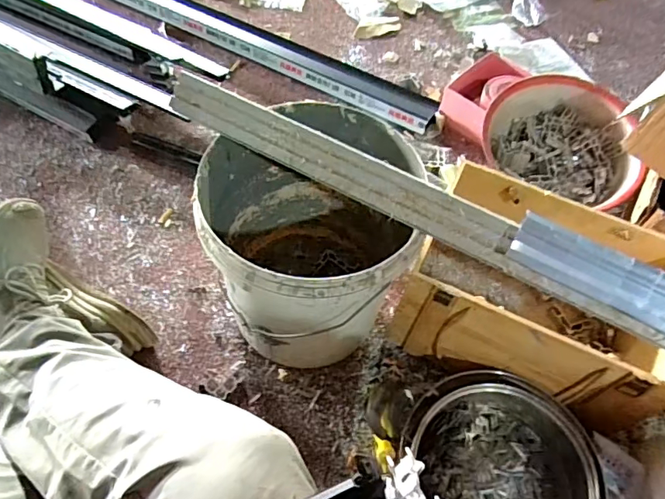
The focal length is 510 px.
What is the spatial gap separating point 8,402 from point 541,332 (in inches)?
25.67

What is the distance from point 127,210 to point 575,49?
1.29 meters

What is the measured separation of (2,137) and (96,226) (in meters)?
0.34

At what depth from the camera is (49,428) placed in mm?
523

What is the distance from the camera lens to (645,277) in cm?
51.1

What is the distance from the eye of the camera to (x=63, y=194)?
3.272 ft

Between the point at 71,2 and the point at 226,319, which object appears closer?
the point at 226,319

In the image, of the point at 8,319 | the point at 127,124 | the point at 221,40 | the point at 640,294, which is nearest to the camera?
the point at 640,294

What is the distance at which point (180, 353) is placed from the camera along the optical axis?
32.61 inches

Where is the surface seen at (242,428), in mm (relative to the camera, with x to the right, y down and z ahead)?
(-75, 150, 427)

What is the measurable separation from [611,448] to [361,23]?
1211mm

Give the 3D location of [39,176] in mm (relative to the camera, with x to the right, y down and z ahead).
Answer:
(-591, -148, 1024)

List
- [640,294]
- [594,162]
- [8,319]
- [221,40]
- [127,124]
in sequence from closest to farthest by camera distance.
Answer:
[640,294], [8,319], [594,162], [127,124], [221,40]

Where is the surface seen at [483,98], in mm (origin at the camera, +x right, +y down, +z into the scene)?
(335, -335, 1131)

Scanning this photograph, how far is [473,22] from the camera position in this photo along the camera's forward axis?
4.907 ft

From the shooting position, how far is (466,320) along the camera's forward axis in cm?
70.4

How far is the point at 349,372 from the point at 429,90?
2.569 ft

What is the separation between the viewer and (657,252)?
78.9cm

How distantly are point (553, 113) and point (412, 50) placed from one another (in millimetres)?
488

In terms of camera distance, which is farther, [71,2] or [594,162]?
[71,2]

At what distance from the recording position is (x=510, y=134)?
1.05m

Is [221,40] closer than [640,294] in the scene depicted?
No

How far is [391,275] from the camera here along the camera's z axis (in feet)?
1.96
